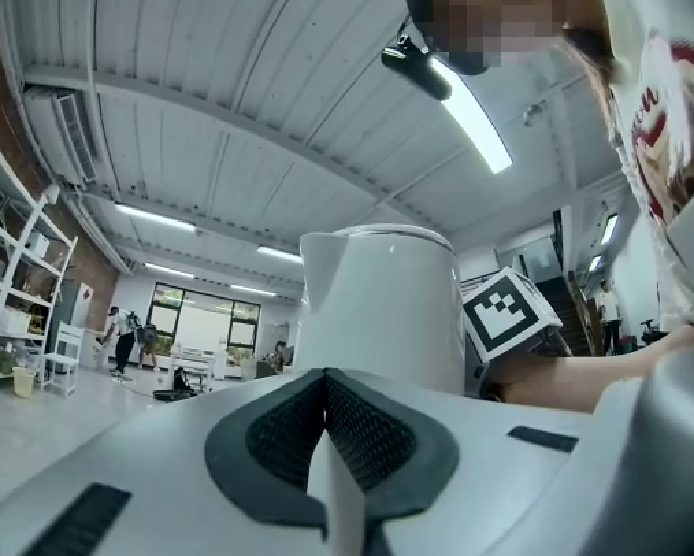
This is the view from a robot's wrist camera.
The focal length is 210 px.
Tell me the distance from the camera to pixel (215, 163).
A) 1.26 metres
B) 1.88 metres
C) 0.56 metres
D) 0.84 metres
Answer:
B
Pixel (483, 110) is how far from the camera?
A) 2.20 metres
B) 1.05 metres
Answer:
B
Check which of pixel (274, 182) and pixel (140, 299) is farther from the camera.
A) pixel (140, 299)
B) pixel (274, 182)
Answer:
A
Is pixel (475, 262) at a shallower depth than pixel (364, 121)?
A) Yes
B) No
Answer:
B
